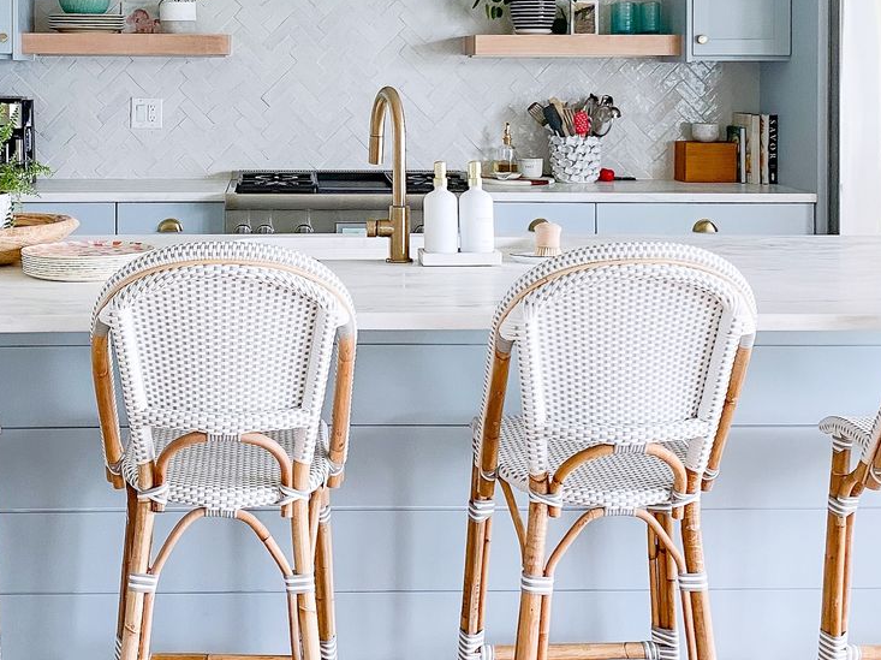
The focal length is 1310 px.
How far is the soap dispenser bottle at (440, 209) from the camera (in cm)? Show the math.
Endpoints: (441, 162), (440, 255)
Real span ≈ 18.6 cm
Span in the image = √((441 − 440)² + (255 − 162)²) = 93 px
Depth = focal length × real span ÷ span in the image = 1310 × 18.6 ÷ 93 = 262.0 cm
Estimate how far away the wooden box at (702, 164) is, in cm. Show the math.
Endpoints: (673, 161), (738, 161)
Real span ≈ 23.3 cm
Span in the image = 738 − 673 = 65 px
Depth = focal length × real span ÷ span in the image = 1310 × 23.3 ÷ 65 = 469.6 cm
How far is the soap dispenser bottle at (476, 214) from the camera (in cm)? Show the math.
Endpoints: (475, 160), (477, 255)
Real span ≈ 19.1 cm
Span in the image = √((477 − 475)² + (255 − 160)²) = 95 px
Depth = focal length × real span ÷ span in the image = 1310 × 19.1 ÷ 95 = 263.4 cm
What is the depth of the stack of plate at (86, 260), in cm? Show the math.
Endpoints: (22, 249), (150, 249)
Real span ≈ 23.4 cm
Span in the image = 150 − 22 = 128 px
Depth = focal length × real span ÷ span in the image = 1310 × 23.4 ÷ 128 = 239.5 cm
